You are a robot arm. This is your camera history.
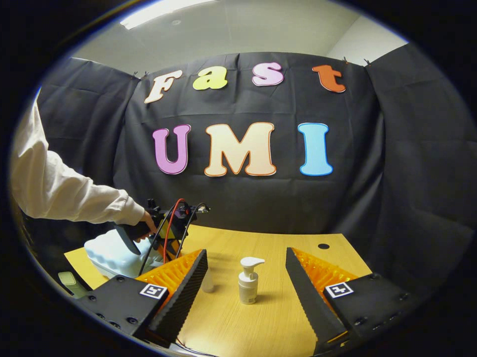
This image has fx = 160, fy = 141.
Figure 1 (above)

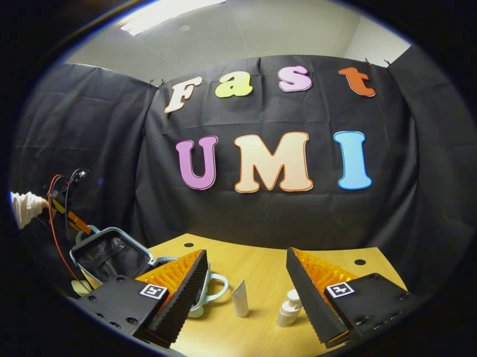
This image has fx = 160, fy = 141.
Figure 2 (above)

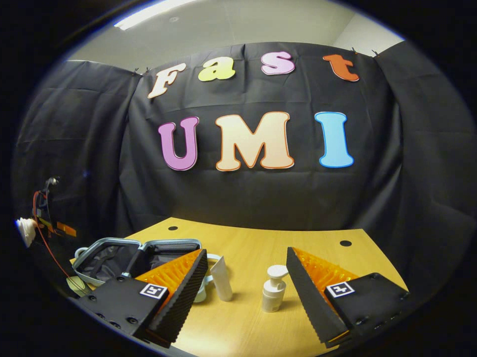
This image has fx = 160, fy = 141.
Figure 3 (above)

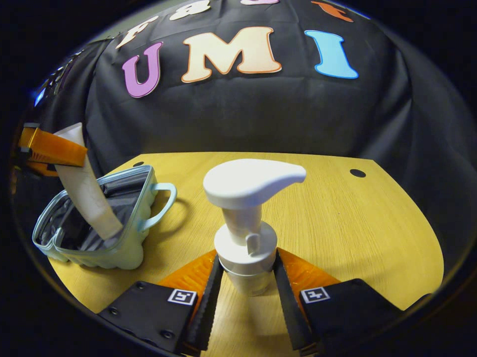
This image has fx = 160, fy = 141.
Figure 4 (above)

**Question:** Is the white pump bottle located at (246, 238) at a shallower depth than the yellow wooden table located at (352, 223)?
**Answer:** yes

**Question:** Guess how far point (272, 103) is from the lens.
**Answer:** It's roughly 0.466 metres from the lens.

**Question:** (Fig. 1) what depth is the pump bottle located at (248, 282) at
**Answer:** 0.280 metres or so.

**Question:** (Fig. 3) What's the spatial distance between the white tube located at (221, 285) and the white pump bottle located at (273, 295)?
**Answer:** Approximately 0.115 metres.

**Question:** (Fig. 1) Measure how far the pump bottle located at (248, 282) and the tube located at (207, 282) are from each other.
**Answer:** I get 0.135 metres.

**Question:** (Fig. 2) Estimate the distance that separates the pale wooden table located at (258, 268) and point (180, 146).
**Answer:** 0.815 metres

